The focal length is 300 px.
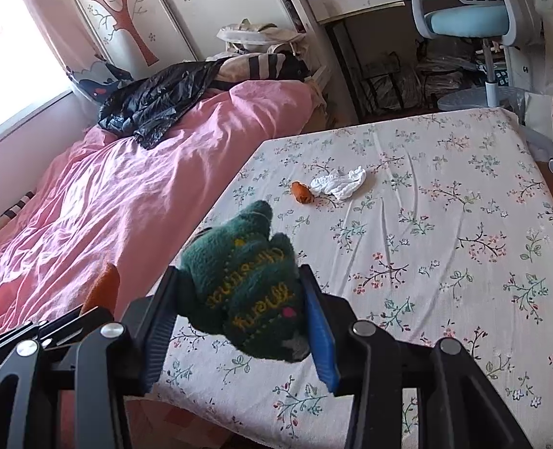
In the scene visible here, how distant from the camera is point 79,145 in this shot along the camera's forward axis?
3.908 ft

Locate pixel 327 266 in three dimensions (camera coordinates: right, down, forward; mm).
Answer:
(55, 45, 313)

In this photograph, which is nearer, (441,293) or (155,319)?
(155,319)

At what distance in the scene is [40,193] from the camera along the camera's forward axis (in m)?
1.038

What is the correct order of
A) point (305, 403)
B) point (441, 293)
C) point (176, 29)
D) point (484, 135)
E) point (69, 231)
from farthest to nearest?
1. point (176, 29)
2. point (69, 231)
3. point (484, 135)
4. point (441, 293)
5. point (305, 403)

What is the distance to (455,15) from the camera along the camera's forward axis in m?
0.556

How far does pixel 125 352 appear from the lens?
6.7 centimetres

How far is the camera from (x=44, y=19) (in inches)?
35.67

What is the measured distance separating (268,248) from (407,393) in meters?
0.166

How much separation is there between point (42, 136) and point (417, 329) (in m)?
1.754

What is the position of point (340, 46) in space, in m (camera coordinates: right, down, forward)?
(0.349, -0.883, 1.286)

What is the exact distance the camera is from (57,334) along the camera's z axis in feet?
0.448

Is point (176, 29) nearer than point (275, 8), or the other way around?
point (275, 8)

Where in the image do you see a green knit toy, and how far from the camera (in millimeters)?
[245,287], 102 millimeters

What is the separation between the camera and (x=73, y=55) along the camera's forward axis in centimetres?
110.8

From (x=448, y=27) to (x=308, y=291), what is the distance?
89.8 cm

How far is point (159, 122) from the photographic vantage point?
79.4cm
